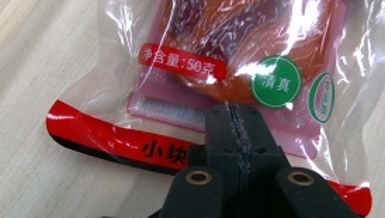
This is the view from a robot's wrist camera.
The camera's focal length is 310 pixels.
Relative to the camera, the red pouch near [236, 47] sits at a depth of 88 millimetres.
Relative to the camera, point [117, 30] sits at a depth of 124 millimetres.
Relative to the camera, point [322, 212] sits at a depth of 57 millimetres.
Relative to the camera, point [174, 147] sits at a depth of 90 millimetres.
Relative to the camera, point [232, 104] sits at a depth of 87 millimetres.
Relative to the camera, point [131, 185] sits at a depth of 110 millimetres.
